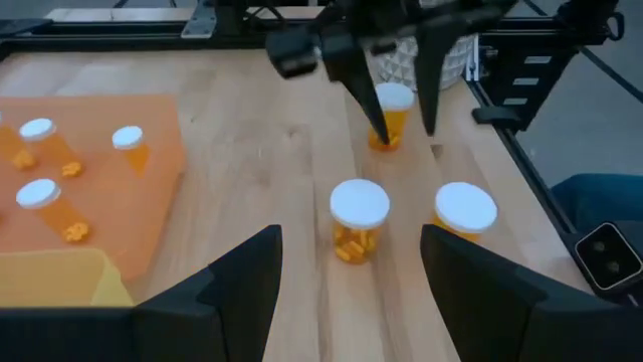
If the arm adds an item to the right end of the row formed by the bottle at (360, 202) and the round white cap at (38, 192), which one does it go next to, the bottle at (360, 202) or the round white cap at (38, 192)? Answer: the bottle
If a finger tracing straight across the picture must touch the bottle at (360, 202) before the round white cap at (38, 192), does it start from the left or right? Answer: right
